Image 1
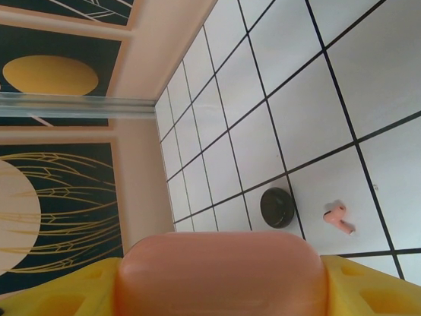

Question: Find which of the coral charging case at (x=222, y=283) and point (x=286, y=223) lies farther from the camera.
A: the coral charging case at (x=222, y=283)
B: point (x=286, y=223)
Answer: B

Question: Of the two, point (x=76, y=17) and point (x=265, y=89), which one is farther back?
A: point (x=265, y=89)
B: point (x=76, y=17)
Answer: B

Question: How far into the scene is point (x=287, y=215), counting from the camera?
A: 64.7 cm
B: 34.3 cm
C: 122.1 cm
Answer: B

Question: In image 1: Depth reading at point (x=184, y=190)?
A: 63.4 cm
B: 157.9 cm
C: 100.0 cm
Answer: A

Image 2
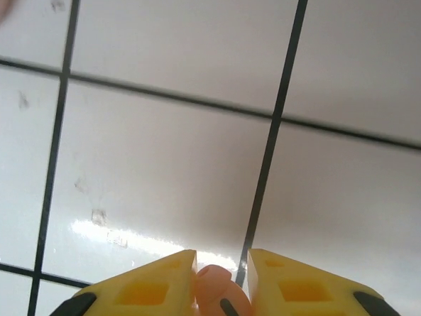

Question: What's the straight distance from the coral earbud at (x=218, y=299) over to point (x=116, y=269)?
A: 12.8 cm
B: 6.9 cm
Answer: B

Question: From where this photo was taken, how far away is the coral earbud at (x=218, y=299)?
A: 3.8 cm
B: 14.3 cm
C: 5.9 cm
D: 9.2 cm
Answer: D

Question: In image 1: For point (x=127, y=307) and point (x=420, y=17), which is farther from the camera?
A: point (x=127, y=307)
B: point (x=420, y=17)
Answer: B

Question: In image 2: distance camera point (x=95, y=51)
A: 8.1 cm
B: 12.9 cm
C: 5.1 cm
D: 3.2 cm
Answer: B

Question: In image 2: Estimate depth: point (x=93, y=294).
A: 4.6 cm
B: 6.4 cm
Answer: B

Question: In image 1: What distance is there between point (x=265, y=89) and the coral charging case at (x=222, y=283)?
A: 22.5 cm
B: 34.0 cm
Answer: B

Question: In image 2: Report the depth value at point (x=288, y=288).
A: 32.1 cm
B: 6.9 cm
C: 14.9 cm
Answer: B

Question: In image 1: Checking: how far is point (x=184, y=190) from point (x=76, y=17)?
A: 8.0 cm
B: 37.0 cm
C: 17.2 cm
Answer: B

